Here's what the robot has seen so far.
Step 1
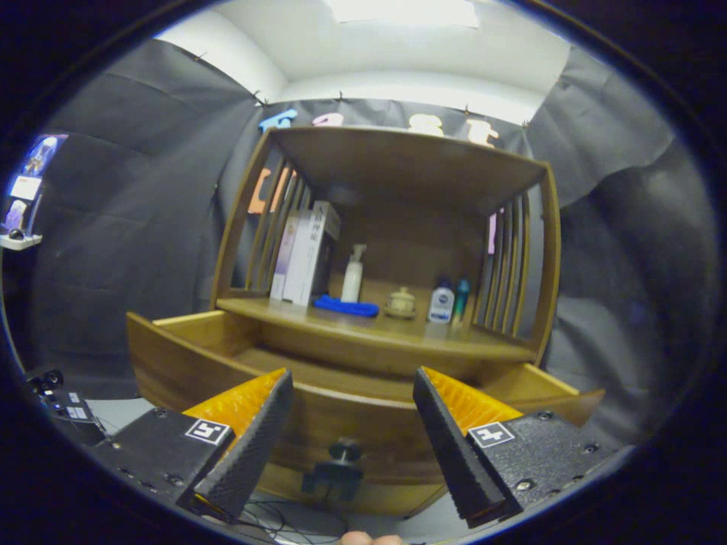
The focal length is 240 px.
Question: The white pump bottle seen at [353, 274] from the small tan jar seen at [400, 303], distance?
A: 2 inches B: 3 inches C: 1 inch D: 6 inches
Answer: D

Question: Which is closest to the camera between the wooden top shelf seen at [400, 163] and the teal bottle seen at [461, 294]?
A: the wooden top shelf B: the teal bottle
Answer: A

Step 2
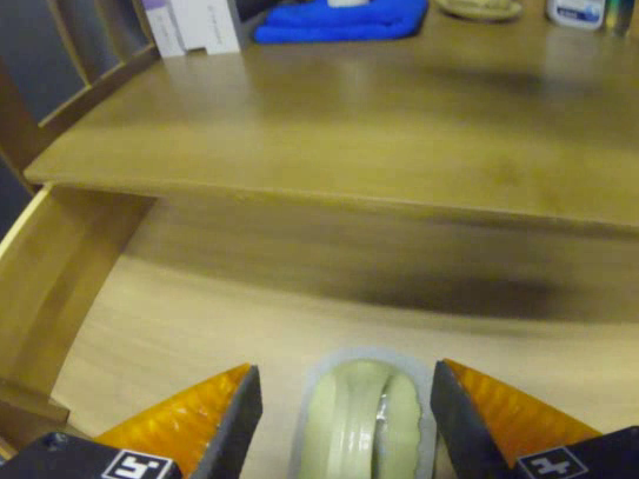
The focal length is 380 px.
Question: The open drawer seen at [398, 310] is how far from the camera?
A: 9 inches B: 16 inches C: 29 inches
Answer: A

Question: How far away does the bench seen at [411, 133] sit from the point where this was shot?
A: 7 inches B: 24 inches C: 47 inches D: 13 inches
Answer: A

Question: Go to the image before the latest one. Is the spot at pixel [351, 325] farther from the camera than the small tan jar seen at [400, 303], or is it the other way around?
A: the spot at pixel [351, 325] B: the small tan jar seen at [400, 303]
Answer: B

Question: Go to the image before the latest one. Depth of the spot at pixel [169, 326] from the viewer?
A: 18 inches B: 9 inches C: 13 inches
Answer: B

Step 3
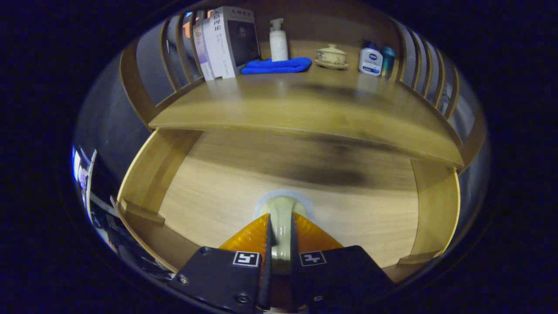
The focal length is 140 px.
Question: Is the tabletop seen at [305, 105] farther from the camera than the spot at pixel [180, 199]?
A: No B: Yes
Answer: A

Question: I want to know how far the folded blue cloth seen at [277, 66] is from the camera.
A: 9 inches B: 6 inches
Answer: A

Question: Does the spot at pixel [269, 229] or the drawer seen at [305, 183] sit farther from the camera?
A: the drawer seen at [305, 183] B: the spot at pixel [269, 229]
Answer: A

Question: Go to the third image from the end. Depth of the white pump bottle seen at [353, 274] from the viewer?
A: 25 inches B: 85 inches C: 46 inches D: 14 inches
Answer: A

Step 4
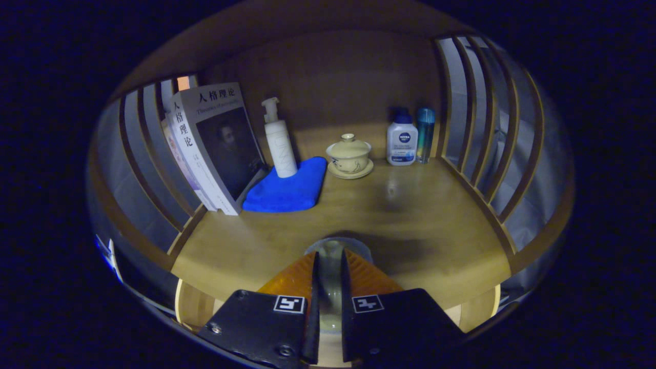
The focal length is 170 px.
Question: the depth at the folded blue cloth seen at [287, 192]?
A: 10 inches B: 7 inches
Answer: A

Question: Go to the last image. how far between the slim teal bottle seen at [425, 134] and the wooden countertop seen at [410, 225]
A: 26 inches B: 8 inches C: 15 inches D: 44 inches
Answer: B

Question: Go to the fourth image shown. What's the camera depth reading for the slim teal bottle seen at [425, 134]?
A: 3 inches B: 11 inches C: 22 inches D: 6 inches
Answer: B

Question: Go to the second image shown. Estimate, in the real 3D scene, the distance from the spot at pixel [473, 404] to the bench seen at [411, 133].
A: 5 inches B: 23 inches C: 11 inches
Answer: A

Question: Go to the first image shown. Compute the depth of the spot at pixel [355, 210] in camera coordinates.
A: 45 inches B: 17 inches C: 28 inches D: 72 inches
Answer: C

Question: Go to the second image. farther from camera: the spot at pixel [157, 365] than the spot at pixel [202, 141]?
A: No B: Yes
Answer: B

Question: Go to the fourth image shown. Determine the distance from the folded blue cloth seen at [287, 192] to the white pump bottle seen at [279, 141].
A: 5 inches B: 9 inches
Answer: A

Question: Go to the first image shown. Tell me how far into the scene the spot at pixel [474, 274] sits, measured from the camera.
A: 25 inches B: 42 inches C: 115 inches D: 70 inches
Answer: A

